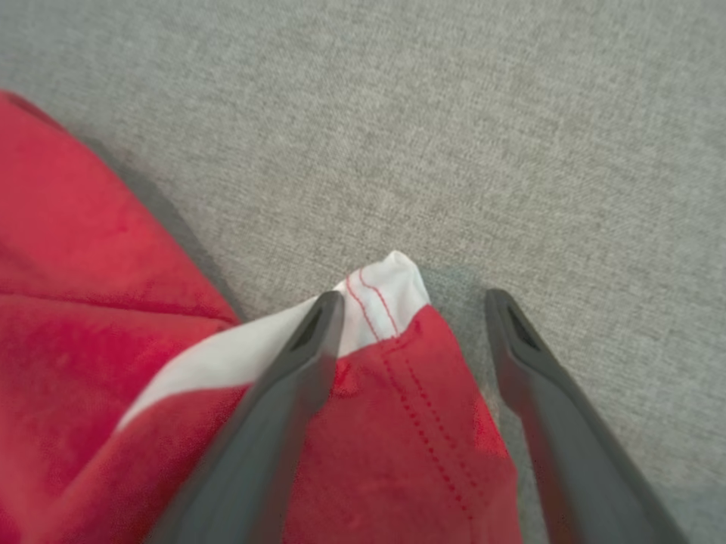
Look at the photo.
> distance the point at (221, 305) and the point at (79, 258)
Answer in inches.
1.3 in
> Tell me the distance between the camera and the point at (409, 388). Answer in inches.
3.7 in
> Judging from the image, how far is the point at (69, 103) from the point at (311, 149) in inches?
3.0 in
